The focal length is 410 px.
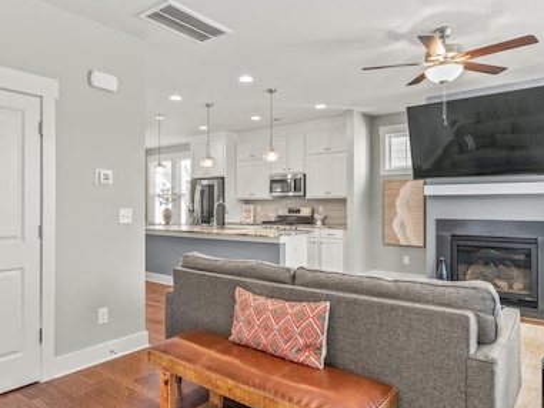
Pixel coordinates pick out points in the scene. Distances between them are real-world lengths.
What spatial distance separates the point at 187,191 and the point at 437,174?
5.37 metres

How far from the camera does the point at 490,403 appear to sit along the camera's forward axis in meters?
1.66

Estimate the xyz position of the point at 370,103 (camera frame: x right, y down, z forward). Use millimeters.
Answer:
(1385, -1430, 5919)

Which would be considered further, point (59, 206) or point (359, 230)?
point (359, 230)

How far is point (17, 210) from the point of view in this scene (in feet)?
8.80

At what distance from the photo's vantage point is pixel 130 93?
3.47m

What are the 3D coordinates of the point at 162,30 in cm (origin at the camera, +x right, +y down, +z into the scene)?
(-92, -144, 336)

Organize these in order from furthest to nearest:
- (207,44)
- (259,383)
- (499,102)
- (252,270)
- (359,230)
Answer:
(359,230) > (499,102) > (207,44) > (252,270) > (259,383)

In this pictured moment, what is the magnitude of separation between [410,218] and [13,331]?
207 inches

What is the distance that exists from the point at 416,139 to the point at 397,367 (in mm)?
4193

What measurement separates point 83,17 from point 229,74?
1.76 m

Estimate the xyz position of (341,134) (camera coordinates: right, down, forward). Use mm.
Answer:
(1104, -1108, 6642)

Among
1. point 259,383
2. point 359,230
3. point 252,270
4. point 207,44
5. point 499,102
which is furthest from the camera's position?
point 359,230

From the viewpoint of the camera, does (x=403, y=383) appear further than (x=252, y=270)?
No

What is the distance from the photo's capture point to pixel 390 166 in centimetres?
653

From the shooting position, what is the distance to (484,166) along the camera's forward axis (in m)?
5.16

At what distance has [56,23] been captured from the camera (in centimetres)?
295

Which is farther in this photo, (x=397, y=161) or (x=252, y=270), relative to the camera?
(x=397, y=161)

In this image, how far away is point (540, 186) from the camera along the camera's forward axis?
195 inches

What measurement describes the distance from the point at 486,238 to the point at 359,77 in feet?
8.73

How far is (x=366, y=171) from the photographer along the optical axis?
661 centimetres

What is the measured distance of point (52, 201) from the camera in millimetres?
2863

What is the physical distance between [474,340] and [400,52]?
302 centimetres
